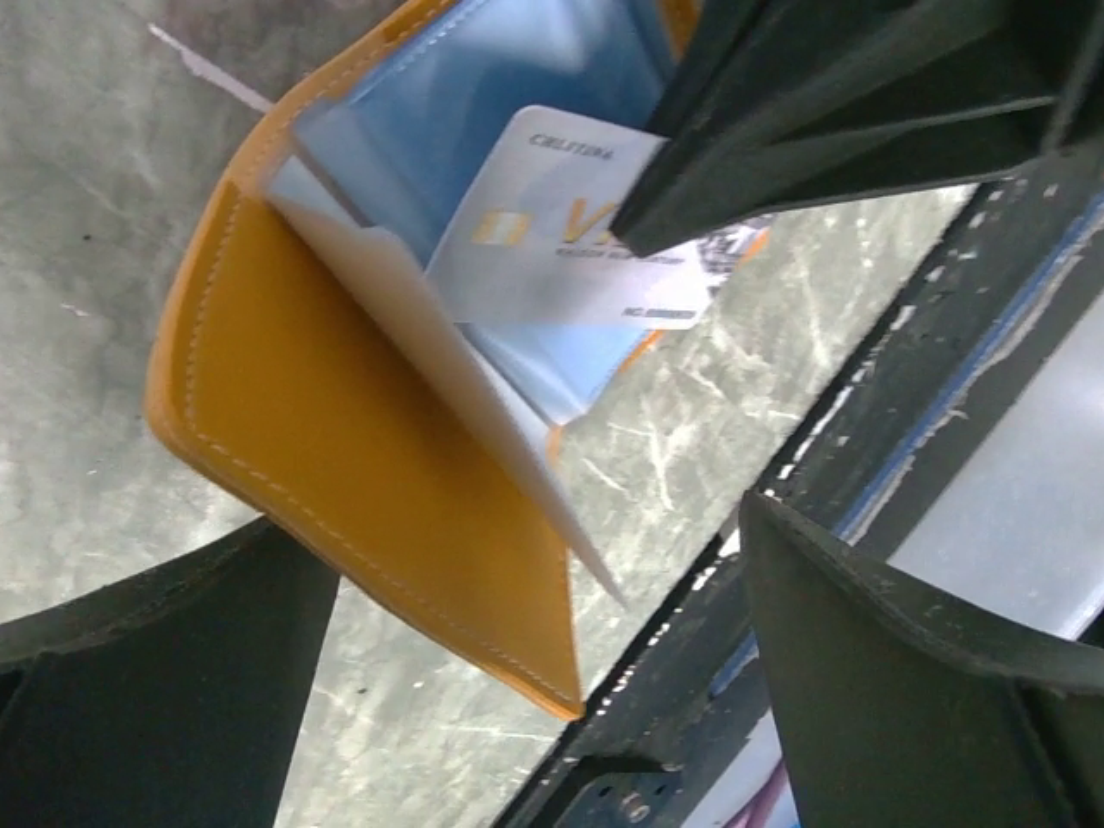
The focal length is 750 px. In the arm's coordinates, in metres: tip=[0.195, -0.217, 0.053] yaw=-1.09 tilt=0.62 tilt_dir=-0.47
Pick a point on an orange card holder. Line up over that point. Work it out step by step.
Orange card holder: pixel (340, 449)
Going straight down, the gripper lands at: (532, 496)
Offset right in the picture ≈ -0.038 m
Offset up in the picture ≈ 0.032 m
Picture right, in the arm's axes = (cos(yaw), sin(yaw)) = (cos(-1.09), sin(-1.09)) = (0.462, -0.887)
Picture up, in the arm's axes = (-sin(yaw), cos(yaw)) = (0.887, 0.462)
Move = offset right · picture right + offset up · picture up = -0.038 · (0.462, -0.887) + 0.032 · (0.887, 0.462) = (0.011, 0.048) m
Target = tip + move = (0.195, -0.217) + (0.011, 0.048) = (0.206, -0.169) m
Distance to move = √(0.011² + 0.048²) = 0.049 m
Lined up to begin with (within 0.02 m)? 0.049 ≥ 0.02, so no
